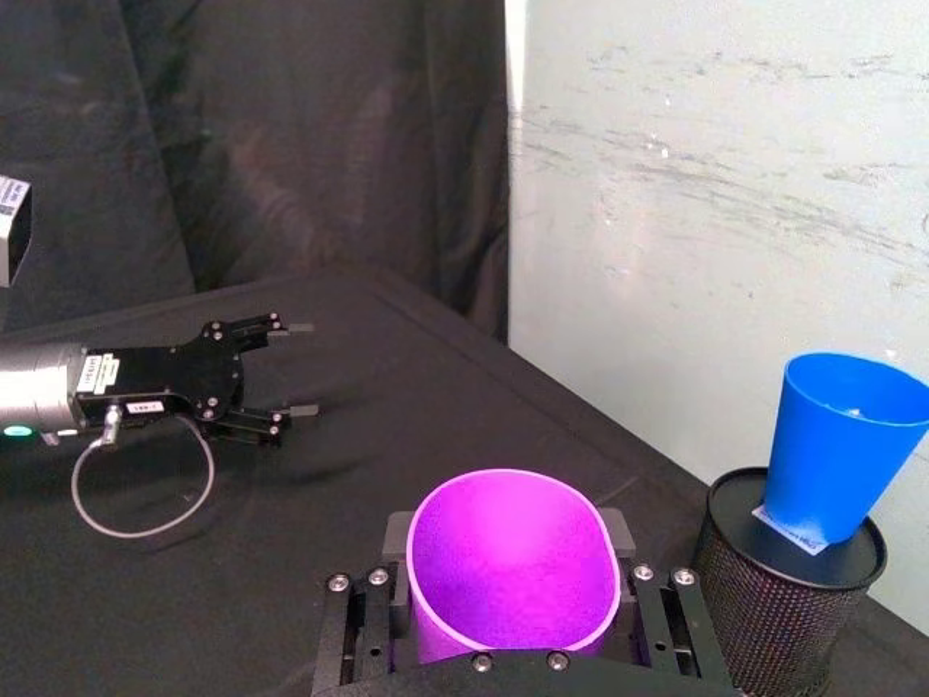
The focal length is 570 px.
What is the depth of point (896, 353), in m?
0.550
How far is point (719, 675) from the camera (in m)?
0.117
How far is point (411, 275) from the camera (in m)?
0.958
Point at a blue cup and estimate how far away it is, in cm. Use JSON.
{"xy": [849, 434], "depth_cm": 24.2}
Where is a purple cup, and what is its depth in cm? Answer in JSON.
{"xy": [511, 559], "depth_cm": 16.6}
